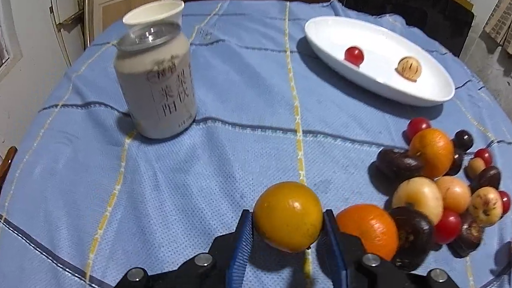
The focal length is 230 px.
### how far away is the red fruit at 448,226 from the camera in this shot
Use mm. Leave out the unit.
143

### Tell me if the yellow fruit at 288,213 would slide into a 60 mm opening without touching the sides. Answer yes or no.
yes

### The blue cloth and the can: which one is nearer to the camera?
can

